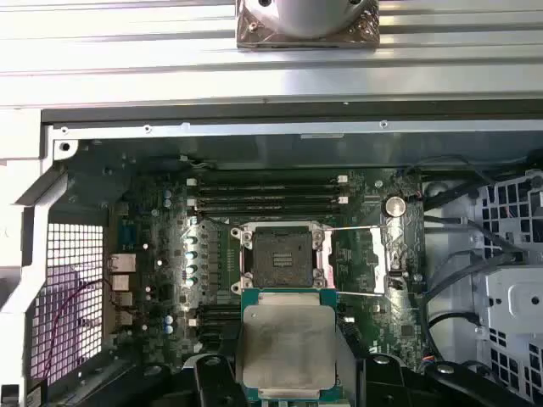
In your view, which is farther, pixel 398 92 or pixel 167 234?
pixel 398 92

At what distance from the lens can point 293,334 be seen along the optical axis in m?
0.16

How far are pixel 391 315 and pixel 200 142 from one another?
244 millimetres

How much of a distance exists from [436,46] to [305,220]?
0.823 feet

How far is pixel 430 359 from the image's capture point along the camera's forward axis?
12.16 inches

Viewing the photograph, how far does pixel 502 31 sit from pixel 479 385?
425 millimetres

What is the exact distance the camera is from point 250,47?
1.229 feet

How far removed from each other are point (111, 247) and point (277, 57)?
10.57 inches

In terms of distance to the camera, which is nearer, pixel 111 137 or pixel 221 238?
pixel 111 137

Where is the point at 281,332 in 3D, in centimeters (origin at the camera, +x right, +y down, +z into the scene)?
(0.6, 5.9, 15.7)

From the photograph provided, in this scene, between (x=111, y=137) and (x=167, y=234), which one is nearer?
(x=111, y=137)

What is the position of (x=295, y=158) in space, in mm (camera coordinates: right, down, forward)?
(24, -44, 310)

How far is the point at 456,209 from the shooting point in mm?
355

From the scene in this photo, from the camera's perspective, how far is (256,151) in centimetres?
28.4

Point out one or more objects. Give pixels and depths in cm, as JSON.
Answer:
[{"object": "cover", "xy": [379, 276], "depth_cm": 33.3}, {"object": "socket", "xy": [278, 259], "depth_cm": 33.4}, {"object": "chip", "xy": [288, 343], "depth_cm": 15.7}]

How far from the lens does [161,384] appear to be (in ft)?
0.33

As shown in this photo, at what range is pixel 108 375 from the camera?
0.916 ft

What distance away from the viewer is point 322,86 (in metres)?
0.38
